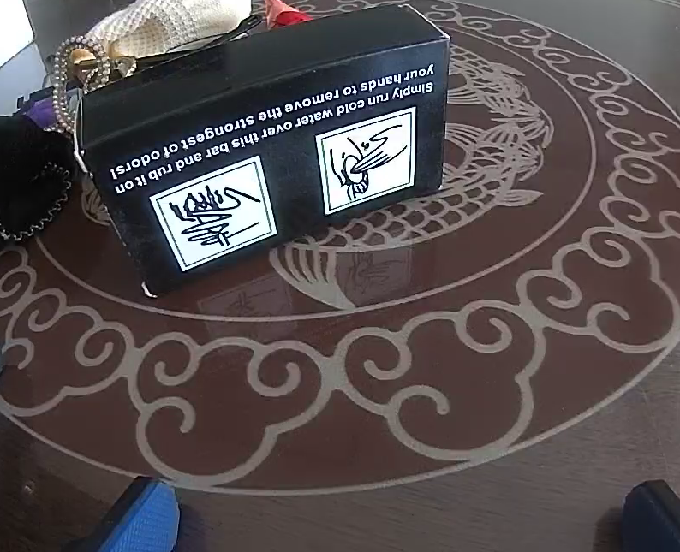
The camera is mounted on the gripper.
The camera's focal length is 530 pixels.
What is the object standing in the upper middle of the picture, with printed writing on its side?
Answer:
It is a black box for a bar that removes odors from hands.
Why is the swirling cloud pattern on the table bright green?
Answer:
It isn't green; it's a greyish beige.
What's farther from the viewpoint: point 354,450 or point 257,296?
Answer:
point 257,296
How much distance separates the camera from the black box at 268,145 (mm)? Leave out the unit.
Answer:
134
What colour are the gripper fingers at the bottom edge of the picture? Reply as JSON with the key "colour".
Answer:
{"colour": "blue"}
